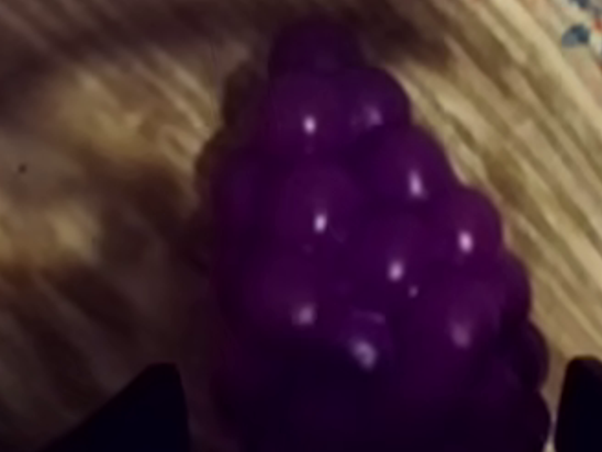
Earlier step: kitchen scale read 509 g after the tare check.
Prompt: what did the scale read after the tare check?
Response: The scale read 509 g.

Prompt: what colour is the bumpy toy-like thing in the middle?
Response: It's dark purple.

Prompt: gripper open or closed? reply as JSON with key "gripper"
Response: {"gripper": "open"}

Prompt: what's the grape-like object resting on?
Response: It's resting on a surface with a wood-grain look.

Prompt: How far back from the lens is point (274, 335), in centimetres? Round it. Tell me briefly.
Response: Maybe 13 centimetres.

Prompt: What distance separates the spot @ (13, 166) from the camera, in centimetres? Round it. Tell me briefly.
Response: Looks like 16 centimetres.

